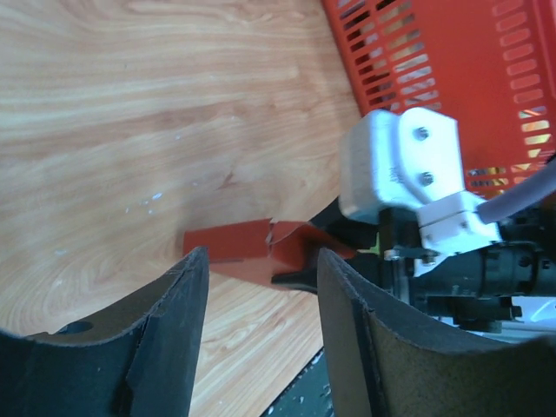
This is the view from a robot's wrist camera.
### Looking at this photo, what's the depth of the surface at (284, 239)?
Its depth is about 23.5 cm.

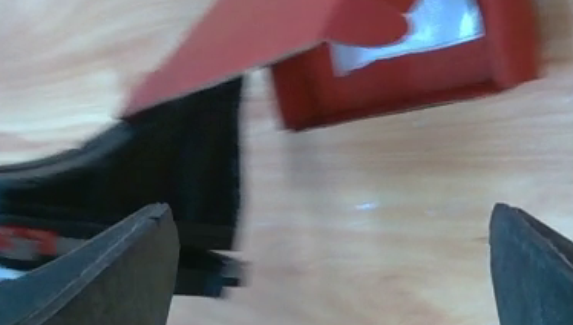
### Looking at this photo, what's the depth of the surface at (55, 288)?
Its depth is about 9.7 cm.

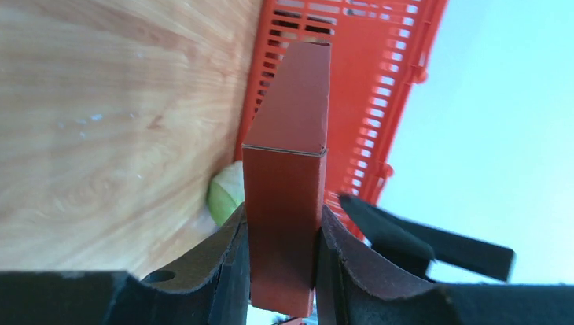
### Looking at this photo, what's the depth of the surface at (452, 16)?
Its depth is about 73.9 cm.

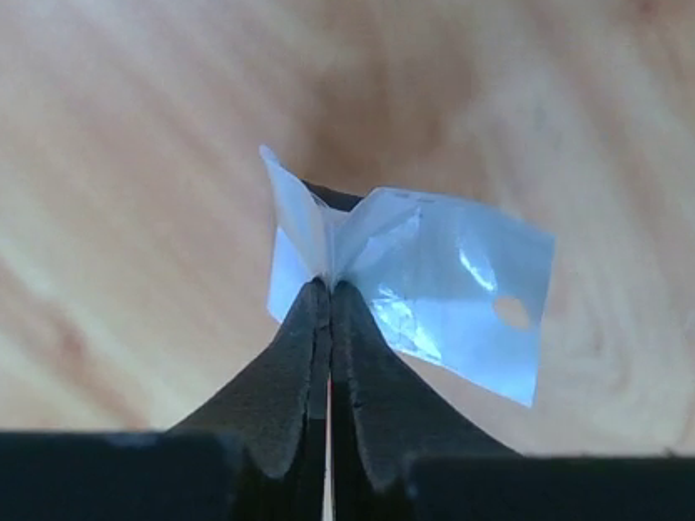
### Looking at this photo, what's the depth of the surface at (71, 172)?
Its depth is about 16.5 cm.

